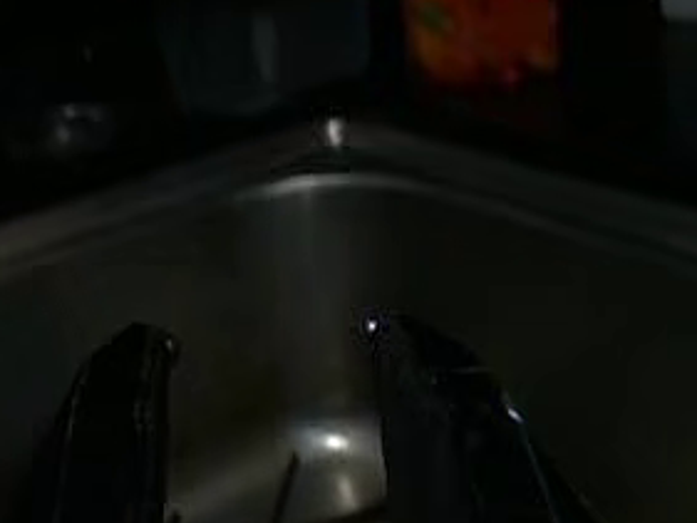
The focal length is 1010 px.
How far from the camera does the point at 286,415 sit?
64.2 centimetres

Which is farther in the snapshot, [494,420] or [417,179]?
[417,179]

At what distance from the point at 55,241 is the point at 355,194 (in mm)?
177

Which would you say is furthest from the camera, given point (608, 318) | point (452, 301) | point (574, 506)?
point (452, 301)

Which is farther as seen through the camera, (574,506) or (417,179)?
(417,179)

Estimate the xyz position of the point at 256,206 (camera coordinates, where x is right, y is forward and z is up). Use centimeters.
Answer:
(-5.5, 59.3, 3.3)

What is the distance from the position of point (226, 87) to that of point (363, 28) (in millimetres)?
110

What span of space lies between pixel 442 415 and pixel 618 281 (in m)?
0.411

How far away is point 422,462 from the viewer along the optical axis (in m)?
0.090

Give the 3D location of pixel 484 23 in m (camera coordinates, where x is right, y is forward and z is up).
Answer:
(0.078, 0.595, 0.139)

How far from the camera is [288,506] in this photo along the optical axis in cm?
61.8

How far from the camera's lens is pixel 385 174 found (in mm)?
593

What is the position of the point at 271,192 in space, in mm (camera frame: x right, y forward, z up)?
(-47, 596, 42)

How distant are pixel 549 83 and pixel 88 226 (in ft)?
0.936

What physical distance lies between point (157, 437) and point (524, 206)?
45.5cm

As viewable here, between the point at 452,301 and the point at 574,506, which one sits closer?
the point at 574,506

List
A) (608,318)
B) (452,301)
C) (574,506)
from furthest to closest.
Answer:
(452,301) → (608,318) → (574,506)

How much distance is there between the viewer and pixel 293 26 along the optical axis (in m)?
0.621

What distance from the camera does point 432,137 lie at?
23.07 inches

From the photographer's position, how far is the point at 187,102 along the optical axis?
2.077ft

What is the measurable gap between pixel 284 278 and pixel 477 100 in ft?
0.507

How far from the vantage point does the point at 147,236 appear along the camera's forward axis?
563 millimetres

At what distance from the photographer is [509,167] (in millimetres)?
543
